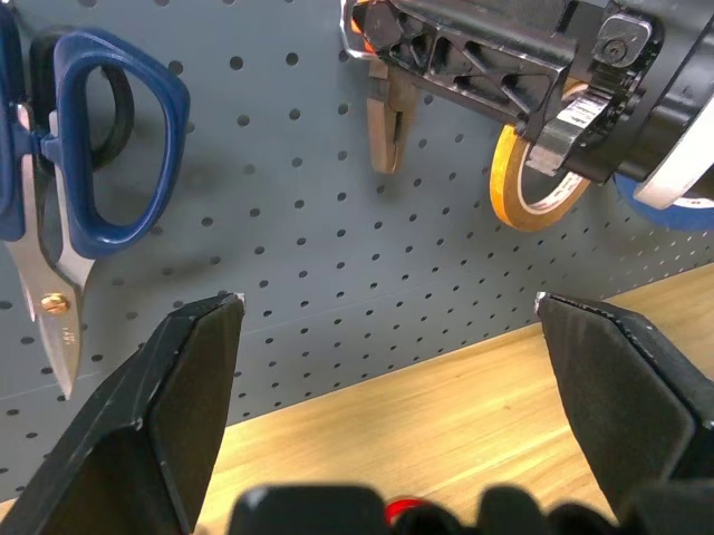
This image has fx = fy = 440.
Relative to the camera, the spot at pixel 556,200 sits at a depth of 29 centimeters.
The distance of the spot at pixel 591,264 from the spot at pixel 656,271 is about 12 centimeters.
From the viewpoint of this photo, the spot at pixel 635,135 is 11 centimeters away.
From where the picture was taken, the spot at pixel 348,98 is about 21 centimeters away.
